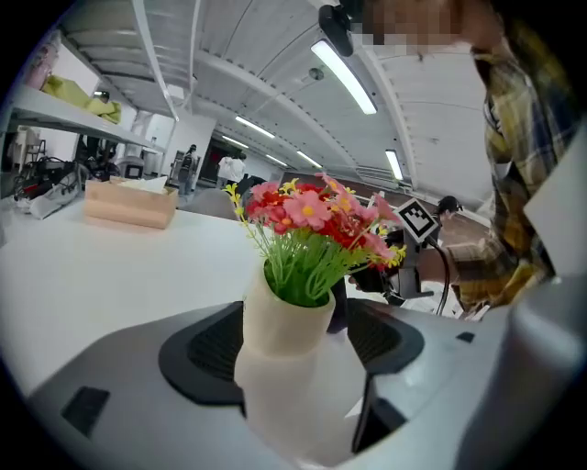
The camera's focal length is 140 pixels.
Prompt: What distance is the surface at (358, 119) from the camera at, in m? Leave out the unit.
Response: 2.14

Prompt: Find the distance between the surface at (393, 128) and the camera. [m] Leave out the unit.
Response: 1.88

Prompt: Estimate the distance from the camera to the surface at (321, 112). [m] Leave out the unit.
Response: 2.36

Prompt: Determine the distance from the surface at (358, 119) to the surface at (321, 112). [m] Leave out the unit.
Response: 0.79

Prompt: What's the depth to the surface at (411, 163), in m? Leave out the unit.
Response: 2.32

